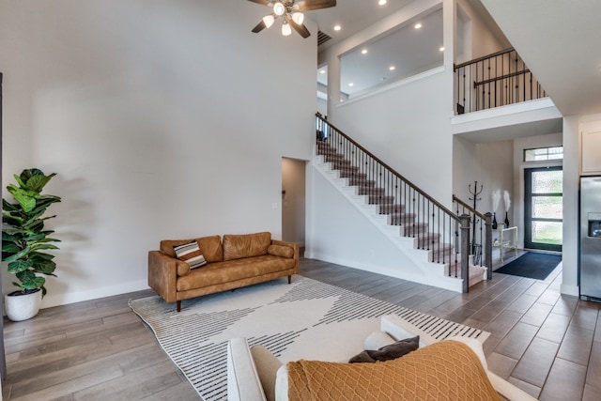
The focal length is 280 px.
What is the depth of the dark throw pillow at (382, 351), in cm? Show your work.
Edges: (348, 362), (419, 343)
True size ~ 32.3 cm
Size in pixels = sqrt((419 - 348)**2 + (362 - 343)**2) = 73 px
Depth = focal length * true size / size in pixels = 280 * 32.3 / 73 = 123.9 cm
